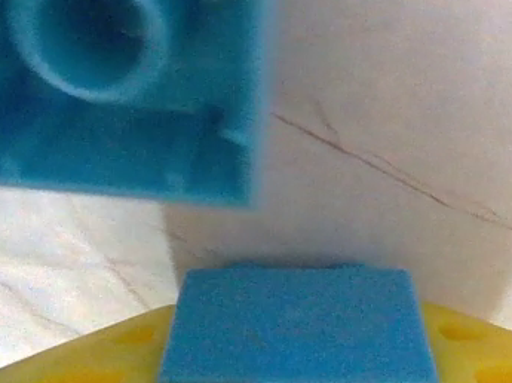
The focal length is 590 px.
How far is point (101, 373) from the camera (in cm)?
7.0
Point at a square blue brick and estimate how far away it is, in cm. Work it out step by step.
Location: (302, 367)
Edge pixels: (162, 368), (434, 368)
Size in pixels = 434 − 162 = 272 px
True size ≈ 3.1 cm
Depth = focal length × true size ÷ size in pixels = 590 × 3.1 ÷ 272 = 6.7 cm
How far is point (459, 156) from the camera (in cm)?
7.9
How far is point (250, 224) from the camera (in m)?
0.085
